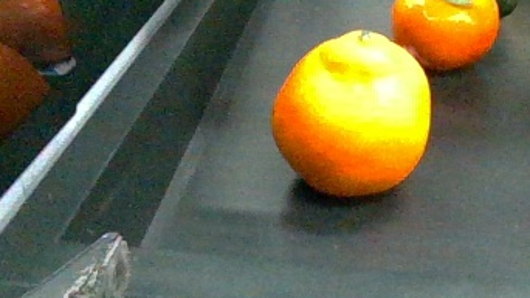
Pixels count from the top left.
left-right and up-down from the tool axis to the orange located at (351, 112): right by 0.3 inches and down by 3.3 inches
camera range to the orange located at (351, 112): 12.6 inches
